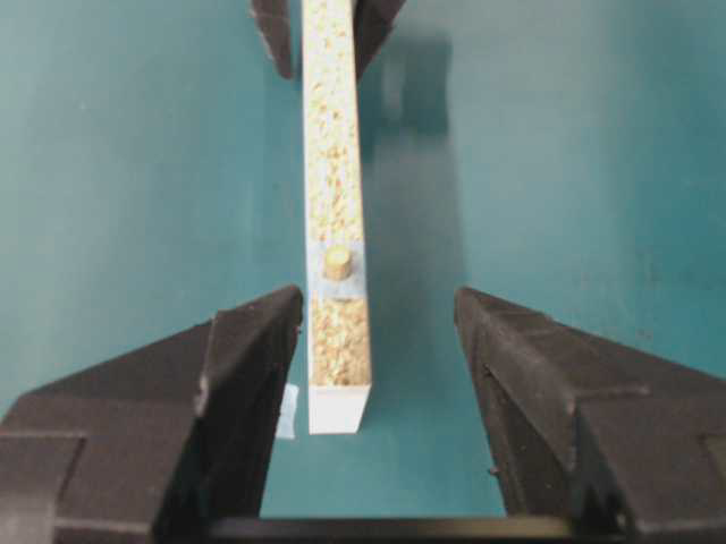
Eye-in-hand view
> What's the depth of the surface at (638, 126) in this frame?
290 mm or so.
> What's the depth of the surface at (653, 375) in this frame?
92 mm or so.
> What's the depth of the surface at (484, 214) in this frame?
264 mm or so.
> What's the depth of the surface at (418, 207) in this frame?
263 mm or so.
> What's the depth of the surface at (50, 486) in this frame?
70 mm or so.
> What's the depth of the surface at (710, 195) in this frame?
278 mm or so.
